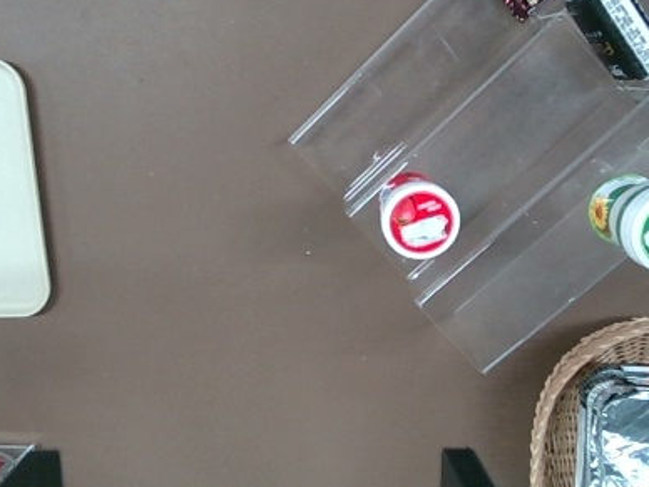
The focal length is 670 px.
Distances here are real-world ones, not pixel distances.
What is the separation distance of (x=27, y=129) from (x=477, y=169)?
411 mm

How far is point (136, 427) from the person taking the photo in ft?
2.204

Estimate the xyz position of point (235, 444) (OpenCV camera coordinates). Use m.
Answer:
(-0.090, 0.202, 0.670)

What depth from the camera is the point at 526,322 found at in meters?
0.615

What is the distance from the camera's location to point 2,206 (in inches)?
24.34

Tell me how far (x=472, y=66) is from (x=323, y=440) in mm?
383

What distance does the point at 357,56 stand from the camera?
574 mm

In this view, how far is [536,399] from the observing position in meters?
0.647

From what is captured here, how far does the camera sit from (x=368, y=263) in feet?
2.035

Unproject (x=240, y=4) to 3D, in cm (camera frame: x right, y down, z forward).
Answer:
(-7.3, -20.7, 56.6)

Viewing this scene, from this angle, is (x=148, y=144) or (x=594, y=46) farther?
(x=148, y=144)

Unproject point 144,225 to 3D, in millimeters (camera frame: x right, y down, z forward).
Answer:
(-169, -17, 618)

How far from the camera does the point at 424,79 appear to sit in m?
0.577

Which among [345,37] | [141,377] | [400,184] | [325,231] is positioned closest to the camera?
[400,184]

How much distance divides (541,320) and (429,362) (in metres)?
0.111

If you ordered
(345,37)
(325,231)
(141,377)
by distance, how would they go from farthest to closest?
1. (141,377)
2. (325,231)
3. (345,37)

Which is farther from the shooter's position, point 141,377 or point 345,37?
point 141,377

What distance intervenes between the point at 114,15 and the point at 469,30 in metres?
0.308

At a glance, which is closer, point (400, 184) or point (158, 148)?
point (400, 184)

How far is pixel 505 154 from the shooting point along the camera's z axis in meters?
0.593

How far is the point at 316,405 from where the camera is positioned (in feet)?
2.154

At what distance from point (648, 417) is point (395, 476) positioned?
0.786ft

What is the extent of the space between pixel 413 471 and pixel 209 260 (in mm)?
292
